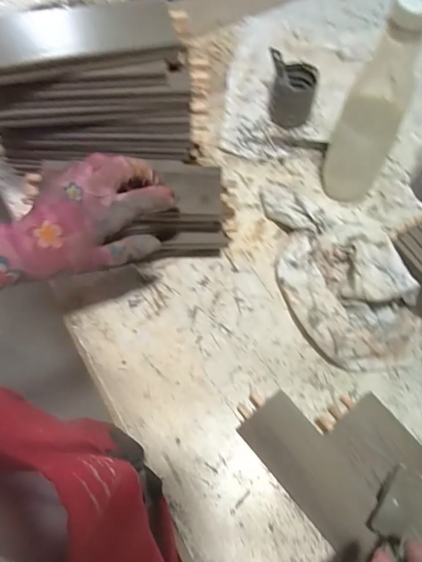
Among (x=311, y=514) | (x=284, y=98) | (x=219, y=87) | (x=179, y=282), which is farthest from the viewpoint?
(x=219, y=87)

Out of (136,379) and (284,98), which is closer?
(136,379)

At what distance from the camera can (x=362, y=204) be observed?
545 mm

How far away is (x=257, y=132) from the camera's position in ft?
2.03

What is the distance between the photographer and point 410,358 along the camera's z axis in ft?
1.38

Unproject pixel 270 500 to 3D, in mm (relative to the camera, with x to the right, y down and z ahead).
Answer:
(64, 243, 359)

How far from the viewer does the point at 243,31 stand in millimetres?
718

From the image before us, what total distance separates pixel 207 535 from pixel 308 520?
0.11 metres

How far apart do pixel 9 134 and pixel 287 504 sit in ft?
1.65

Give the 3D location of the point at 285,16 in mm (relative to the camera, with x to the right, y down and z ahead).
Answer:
(143, -462, 770)

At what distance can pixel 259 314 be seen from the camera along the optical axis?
470 millimetres

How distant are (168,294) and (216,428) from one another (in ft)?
0.60

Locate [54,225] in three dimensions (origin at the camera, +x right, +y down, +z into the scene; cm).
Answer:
(-13.5, -4.2, 35.6)

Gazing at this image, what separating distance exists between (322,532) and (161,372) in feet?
0.84

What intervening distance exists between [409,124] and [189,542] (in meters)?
0.66

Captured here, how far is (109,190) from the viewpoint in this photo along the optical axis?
36.1cm

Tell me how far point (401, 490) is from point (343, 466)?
0.199 ft

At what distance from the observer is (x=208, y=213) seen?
0.44 metres

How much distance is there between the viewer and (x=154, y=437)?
1.303ft

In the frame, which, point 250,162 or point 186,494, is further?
point 250,162

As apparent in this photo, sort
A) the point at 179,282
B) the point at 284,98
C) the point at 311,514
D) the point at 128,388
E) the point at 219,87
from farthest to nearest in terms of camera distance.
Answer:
the point at 219,87, the point at 284,98, the point at 179,282, the point at 128,388, the point at 311,514

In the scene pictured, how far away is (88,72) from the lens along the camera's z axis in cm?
40.2

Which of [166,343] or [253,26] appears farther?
[253,26]
